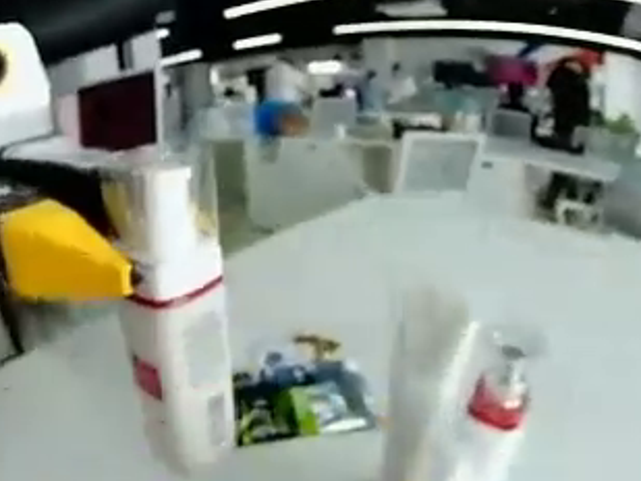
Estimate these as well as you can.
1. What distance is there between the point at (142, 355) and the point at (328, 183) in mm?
Around 2833 millimeters.
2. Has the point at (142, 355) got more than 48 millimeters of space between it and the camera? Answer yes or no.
Yes.
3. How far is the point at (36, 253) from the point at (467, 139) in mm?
Around 1975 millimeters.
